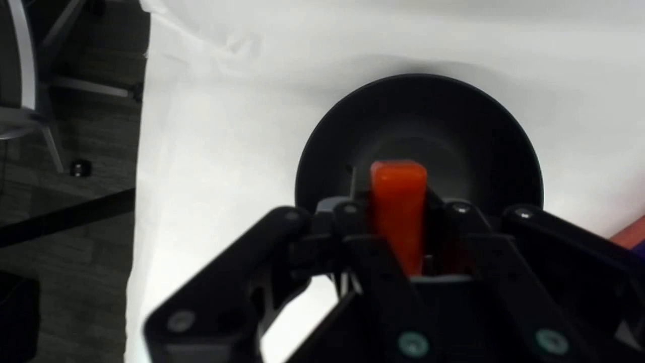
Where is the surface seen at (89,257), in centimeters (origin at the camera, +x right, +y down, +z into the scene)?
(-109.4, 34.6, 172.6)

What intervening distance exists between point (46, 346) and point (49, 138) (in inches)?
40.04

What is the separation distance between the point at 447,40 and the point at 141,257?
395 mm

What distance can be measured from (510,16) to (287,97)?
216 millimetres

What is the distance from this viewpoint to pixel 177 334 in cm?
7.8

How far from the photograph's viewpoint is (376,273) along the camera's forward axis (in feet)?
0.295

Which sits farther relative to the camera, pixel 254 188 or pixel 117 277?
pixel 117 277

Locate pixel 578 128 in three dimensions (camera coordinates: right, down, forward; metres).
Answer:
(0.216, -0.047, 0.314)

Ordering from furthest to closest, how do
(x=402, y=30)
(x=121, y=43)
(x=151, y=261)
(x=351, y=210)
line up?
(x=121, y=43) > (x=151, y=261) > (x=402, y=30) > (x=351, y=210)

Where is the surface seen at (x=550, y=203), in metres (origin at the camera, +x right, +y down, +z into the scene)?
(0.195, 0.018, 0.321)

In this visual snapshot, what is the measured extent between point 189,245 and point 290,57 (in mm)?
230

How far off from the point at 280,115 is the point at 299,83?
38mm

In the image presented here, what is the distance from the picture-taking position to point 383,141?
33.7cm

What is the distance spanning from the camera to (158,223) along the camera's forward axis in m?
0.414

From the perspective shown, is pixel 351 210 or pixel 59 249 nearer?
pixel 351 210

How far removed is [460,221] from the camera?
0.394 ft

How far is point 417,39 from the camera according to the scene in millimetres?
347

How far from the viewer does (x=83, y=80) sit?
148.8cm

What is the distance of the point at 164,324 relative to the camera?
0.262 ft

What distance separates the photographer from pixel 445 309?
8.7 cm

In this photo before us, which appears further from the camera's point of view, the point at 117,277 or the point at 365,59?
the point at 117,277

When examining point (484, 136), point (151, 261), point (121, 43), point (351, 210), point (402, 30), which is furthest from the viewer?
point (121, 43)

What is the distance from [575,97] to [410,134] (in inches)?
5.53
